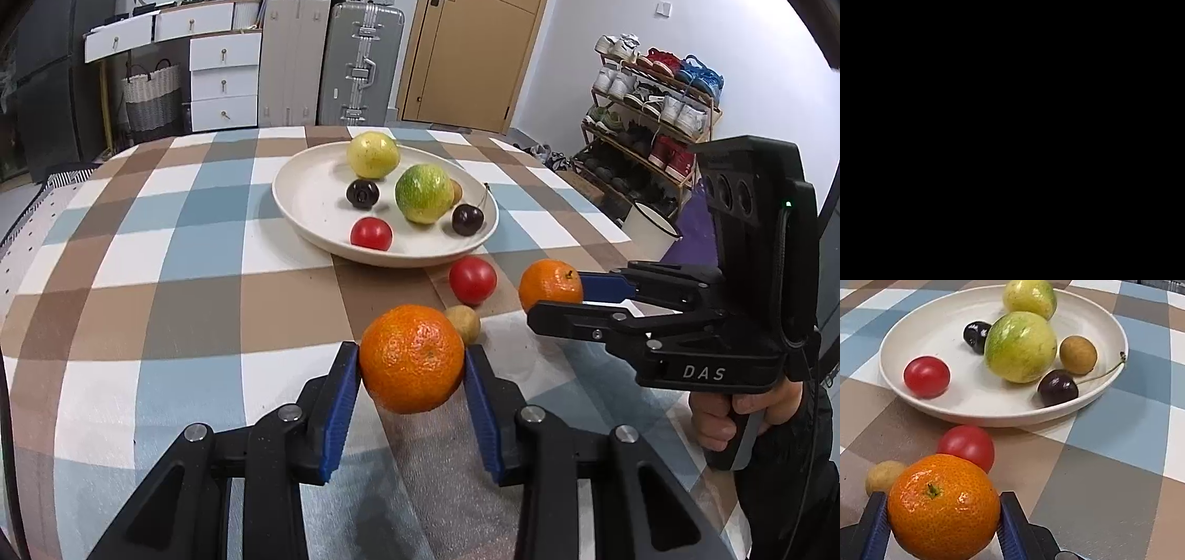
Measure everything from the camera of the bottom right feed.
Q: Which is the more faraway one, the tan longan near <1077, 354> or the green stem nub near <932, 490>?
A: the tan longan
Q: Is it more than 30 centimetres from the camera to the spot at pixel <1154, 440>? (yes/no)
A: no
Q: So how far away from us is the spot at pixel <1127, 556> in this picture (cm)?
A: 13.8 centimetres
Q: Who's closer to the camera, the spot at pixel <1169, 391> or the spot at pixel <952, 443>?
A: the spot at pixel <952, 443>
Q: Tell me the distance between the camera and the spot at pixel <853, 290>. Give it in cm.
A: 43.9 centimetres
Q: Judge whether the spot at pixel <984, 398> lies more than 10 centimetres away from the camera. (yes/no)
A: yes
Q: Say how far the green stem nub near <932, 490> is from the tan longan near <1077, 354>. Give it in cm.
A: 15.6 centimetres
